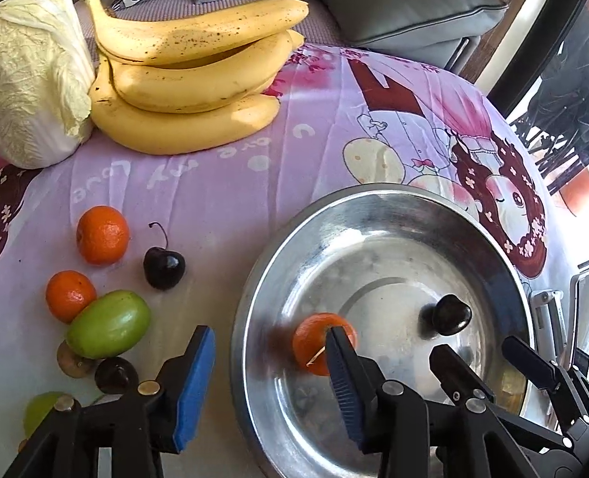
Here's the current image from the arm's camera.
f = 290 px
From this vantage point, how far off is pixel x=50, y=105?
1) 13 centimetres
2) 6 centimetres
1

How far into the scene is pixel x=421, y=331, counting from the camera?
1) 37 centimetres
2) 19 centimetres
2

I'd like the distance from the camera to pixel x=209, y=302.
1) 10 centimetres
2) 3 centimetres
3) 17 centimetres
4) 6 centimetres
3

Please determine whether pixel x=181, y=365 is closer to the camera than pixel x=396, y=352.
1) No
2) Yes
2

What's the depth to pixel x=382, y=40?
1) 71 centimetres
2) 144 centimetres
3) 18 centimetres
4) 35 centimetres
4

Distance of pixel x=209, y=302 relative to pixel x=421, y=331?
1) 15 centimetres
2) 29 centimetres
1

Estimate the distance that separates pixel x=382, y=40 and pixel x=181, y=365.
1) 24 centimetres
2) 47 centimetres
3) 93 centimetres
2

